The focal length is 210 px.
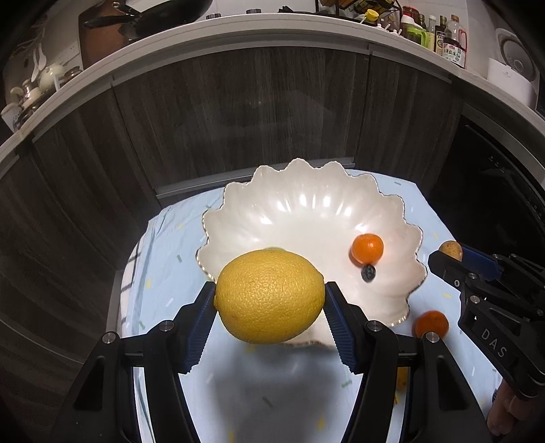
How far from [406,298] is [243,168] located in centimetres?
47.0

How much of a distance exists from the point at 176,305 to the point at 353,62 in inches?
23.22

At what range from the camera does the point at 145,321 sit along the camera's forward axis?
227 mm

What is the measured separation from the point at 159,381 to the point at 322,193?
0.331 metres

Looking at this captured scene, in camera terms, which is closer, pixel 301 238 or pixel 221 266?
pixel 221 266

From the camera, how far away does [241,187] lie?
1.005 feet

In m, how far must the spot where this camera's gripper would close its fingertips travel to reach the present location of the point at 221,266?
0.126

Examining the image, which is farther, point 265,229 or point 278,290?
point 265,229

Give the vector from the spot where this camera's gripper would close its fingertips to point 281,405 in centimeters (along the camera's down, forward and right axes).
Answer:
(15.1, 3.6, 1.3)

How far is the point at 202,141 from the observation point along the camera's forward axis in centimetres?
44.6

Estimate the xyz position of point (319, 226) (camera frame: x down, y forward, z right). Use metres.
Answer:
(-0.008, 0.322, 0.078)

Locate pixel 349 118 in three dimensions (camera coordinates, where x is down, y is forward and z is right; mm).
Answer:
(-292, 456, 206)

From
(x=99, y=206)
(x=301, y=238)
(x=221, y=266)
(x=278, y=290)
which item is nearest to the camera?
(x=278, y=290)

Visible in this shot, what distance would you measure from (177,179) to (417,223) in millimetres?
565

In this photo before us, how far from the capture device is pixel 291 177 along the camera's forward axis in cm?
33.2

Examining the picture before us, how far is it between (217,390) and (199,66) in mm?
534

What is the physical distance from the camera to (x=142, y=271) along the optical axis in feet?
0.910

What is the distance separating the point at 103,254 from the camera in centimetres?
64.5

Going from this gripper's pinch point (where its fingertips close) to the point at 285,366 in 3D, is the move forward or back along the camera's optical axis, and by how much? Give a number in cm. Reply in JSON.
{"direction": "forward", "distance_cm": 6.7}

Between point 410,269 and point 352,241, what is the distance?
10.5 centimetres

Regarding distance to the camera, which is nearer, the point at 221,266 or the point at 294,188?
the point at 221,266

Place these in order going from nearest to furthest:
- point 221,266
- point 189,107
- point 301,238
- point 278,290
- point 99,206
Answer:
point 278,290
point 221,266
point 301,238
point 189,107
point 99,206

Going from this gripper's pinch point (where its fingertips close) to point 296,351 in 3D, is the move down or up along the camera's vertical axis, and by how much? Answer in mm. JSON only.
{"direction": "down", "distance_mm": 102}

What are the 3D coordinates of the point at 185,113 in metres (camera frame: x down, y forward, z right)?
(-0.261, 0.382, -0.185)

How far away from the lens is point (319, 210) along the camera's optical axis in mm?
334

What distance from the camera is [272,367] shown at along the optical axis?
0.198 metres

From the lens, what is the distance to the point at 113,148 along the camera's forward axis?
38.3 centimetres
